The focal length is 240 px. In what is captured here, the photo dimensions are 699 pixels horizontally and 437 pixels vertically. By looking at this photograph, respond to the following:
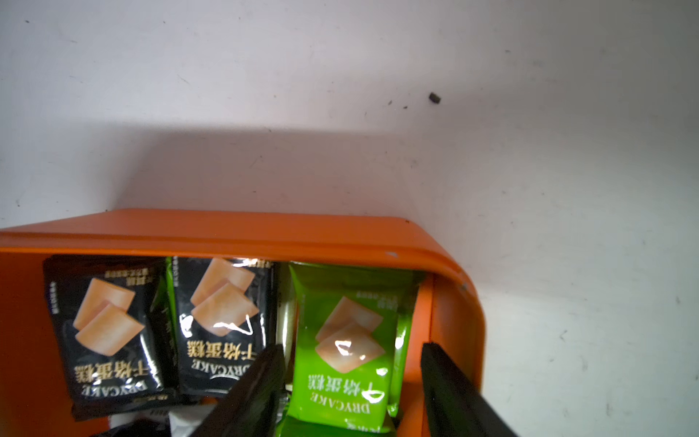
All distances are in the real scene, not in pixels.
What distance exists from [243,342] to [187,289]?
3.2 cm

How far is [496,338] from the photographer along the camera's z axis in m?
0.134

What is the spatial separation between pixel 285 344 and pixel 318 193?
0.068 metres

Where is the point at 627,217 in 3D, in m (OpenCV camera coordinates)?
(0.136, 0.000, 0.120)

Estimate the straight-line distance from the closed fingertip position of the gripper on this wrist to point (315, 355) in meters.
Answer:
0.019

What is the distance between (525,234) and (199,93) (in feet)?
0.564

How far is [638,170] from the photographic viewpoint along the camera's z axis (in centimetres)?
11.6

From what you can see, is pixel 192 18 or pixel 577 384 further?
pixel 577 384

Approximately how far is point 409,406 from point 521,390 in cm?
6.4

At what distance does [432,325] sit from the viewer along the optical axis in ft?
0.424

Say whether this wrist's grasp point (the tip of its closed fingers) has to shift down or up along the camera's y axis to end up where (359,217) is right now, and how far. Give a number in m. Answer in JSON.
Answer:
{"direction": "up", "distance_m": 0.050}

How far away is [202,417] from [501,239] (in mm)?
167

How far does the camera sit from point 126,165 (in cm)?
12.4

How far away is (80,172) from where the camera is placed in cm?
12.5

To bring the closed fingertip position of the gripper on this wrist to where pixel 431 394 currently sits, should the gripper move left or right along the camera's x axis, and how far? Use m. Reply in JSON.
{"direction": "right", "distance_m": 0.029}

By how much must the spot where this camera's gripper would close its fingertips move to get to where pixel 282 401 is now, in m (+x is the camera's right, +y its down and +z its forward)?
(-0.031, 0.029, 0.018)

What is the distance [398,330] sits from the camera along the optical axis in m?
0.106

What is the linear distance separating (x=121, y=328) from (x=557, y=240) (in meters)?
0.206

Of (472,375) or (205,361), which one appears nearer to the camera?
(472,375)

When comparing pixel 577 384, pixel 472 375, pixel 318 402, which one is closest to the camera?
pixel 472 375

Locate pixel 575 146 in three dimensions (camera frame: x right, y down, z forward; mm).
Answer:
(107, -31, 116)

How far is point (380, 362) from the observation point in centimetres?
10.4

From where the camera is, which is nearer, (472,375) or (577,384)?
(472,375)

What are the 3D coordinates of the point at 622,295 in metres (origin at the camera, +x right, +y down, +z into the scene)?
(0.141, 0.038, 0.126)

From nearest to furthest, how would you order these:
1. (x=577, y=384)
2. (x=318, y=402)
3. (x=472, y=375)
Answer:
(x=472, y=375) → (x=318, y=402) → (x=577, y=384)

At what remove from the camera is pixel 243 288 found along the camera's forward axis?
0.338 ft

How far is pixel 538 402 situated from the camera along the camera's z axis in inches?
5.47
